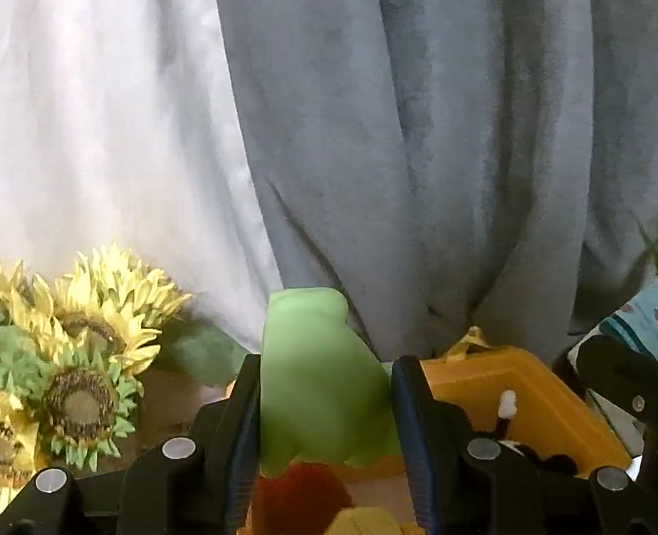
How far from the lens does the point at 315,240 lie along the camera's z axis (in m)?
0.418

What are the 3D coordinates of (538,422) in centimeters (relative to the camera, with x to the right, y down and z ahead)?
(18.8, 14.1, 34.6)

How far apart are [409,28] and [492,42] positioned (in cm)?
10.7

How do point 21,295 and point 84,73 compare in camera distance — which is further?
point 84,73

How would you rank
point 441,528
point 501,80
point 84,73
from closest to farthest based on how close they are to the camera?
point 441,528 → point 84,73 → point 501,80

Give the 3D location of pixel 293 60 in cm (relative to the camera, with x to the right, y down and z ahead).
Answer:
(-3.0, -17.2, 33.5)

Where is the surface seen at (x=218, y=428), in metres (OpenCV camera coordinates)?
(-0.023, 0.033, 0.084)

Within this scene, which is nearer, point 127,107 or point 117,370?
point 117,370

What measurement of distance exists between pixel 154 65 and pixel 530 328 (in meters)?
0.432

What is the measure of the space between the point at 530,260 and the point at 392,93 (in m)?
0.198

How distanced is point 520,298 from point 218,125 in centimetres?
34.3

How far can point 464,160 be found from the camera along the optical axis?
0.382 metres

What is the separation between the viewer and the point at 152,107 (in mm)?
314

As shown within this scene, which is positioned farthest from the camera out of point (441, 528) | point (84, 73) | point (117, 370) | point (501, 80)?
point (501, 80)

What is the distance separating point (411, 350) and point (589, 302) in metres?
0.254

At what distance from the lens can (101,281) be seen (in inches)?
11.87

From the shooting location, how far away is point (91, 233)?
37.0 cm

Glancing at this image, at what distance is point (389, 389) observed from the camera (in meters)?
0.114

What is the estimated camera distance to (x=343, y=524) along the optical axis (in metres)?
0.213

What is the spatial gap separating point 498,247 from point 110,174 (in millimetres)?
380

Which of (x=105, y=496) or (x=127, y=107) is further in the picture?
(x=127, y=107)

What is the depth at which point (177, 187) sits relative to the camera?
13.55 inches

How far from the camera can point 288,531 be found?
31.9cm
